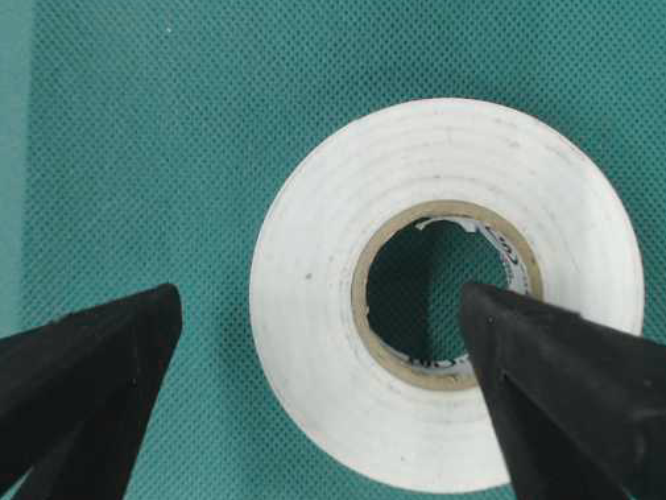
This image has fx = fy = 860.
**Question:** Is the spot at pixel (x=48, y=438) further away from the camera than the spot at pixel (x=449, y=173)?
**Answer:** no

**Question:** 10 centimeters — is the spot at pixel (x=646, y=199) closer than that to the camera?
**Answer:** no

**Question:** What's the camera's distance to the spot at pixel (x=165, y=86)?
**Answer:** That's 18.0 centimeters.

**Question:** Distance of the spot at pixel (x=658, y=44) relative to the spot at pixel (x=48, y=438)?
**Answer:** roughly 14.7 centimeters

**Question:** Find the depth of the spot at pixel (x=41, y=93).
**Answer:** Roughly 17.9 centimeters.

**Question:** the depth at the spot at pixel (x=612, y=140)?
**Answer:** About 18.3 centimeters.

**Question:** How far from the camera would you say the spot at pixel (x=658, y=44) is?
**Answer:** The spot at pixel (x=658, y=44) sits about 18.3 centimeters away.

